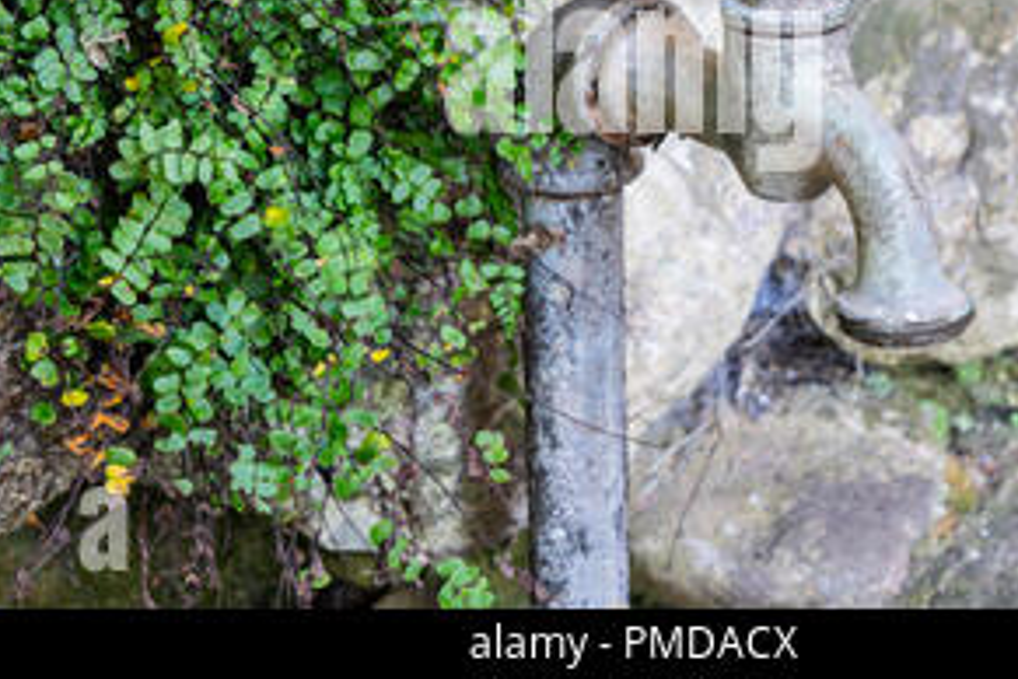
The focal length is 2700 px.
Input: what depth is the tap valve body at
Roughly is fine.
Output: 28 inches.
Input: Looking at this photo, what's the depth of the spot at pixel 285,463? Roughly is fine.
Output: 31 inches.
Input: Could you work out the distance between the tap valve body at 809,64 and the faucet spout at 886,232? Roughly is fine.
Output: 2 inches.
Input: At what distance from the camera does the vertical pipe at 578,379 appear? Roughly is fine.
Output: 32 inches.
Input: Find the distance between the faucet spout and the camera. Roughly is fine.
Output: 28 inches.
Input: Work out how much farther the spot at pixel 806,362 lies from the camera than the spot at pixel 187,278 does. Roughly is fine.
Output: 8 inches.
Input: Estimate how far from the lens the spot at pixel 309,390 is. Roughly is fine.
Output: 31 inches.
